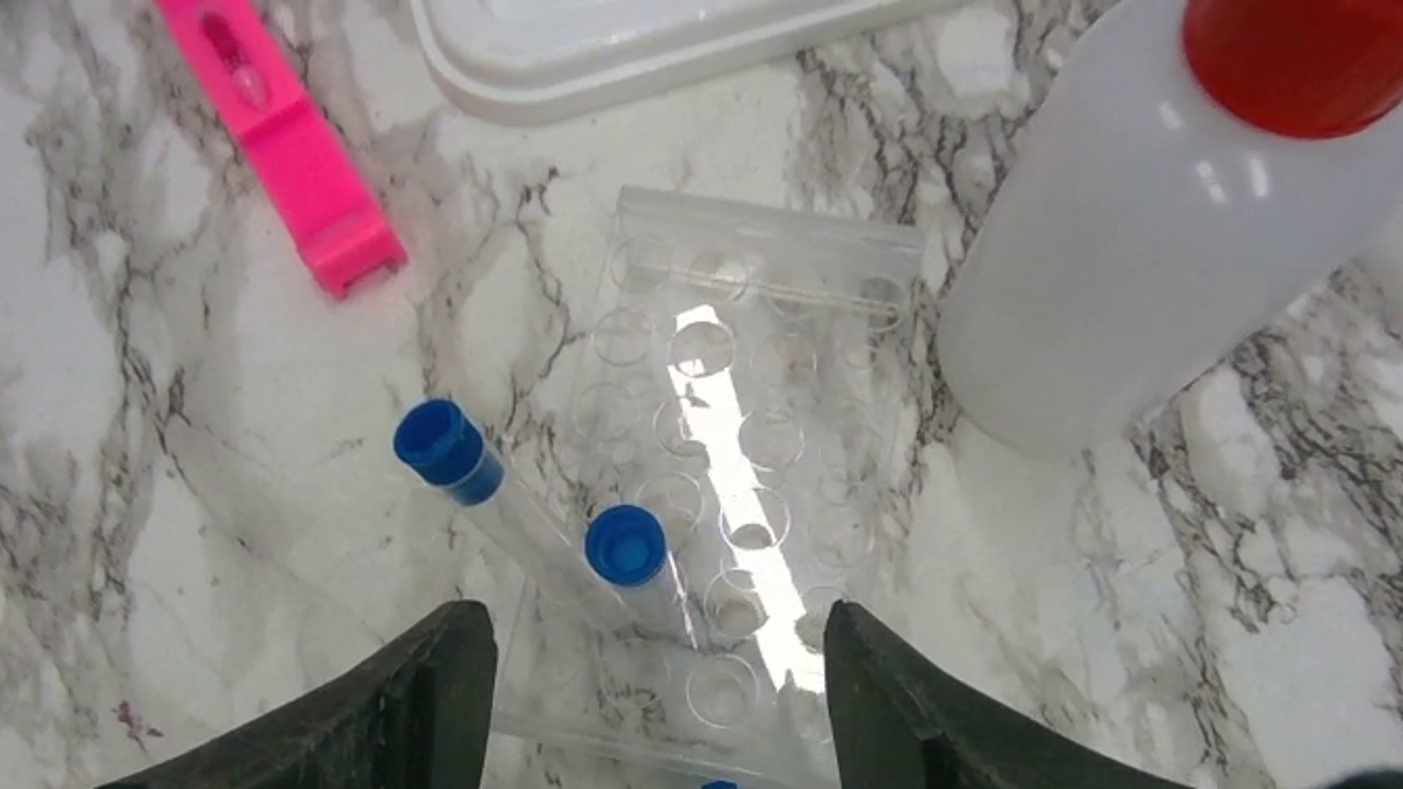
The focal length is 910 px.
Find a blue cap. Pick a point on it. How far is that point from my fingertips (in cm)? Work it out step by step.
Where the fingertips would meet: at (655, 622), depth ~ 14.9 cm
Blue cap: at (625, 537), depth ~ 14.4 cm
Forward = object depth - fingertip depth = 14.4 - 14.9 = -0.5 cm
Right of the fingertips ~ -0.5 cm
Down from the fingertips ~ -1.4 cm
Distance = sqrt(forward**2 + right**2 + down**2) = sqrt((-0.5)**2 + (-0.5)**2 + (-1.4)**2) = 1.6 cm
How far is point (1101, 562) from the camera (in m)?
0.227
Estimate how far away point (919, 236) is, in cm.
25.2
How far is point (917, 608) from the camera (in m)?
0.226
